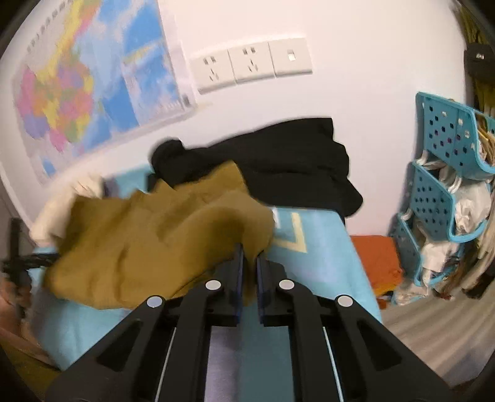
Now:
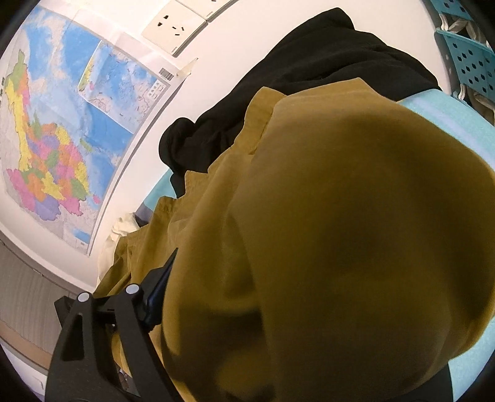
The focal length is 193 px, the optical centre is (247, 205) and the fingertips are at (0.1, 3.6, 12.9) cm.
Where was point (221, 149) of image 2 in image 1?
[191, 182]
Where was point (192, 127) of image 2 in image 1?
[181, 153]
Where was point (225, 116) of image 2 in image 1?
[207, 159]
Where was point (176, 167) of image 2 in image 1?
[157, 173]
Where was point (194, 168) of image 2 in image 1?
[168, 181]
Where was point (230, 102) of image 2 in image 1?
[211, 154]
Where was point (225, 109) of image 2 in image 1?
[208, 156]
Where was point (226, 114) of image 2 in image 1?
[208, 159]
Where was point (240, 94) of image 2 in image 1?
[220, 152]
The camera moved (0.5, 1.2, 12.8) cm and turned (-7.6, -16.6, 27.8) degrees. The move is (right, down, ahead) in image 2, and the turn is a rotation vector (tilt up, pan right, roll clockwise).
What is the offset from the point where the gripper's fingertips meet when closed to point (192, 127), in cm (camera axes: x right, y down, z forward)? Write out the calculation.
Same point in image 1: (181, 153)
Lens distortion: too large to triangulate
Depth ~ 27.4 cm
Right of the camera ~ -8.5 cm
Down from the camera ~ -12.2 cm
From the fingertips = (right, down, depth) - fingertips = (-8.5, -12.2, 27.4) - (0.1, 3.6, 12.9) = (-8.6, -15.8, 14.5) cm
Is that point where the fingertips would close? no
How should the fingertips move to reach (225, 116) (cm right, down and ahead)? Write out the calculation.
Same point in image 1: (207, 159)
Lens distortion: too large to triangulate
Depth ~ 22.9 cm
Right of the camera ~ -2.8 cm
Down from the camera ~ -11.6 cm
From the fingertips = (right, down, depth) - fingertips = (-2.8, -11.6, 22.9) - (0.1, 3.6, 12.9) = (-2.9, -15.2, 10.0) cm
Is that point where the fingertips would close? no
